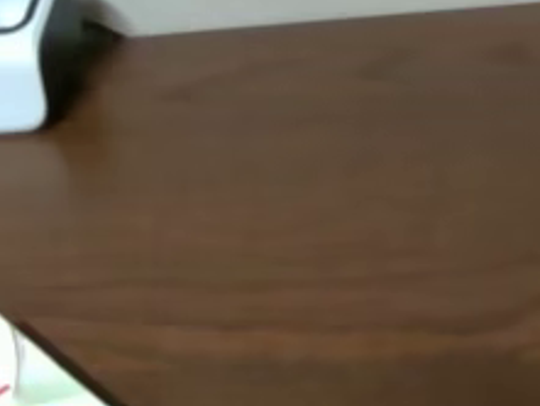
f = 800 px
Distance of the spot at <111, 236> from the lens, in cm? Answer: Approximately 40.9 centimeters.
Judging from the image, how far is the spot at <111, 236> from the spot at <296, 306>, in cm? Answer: Approximately 11.4 centimeters.
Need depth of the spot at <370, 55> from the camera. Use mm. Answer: Approximately 537 millimeters.
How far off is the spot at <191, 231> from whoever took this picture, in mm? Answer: Approximately 404 millimeters.
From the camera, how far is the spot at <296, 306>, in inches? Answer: Approximately 13.8 inches.
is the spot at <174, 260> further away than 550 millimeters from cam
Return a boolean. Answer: False
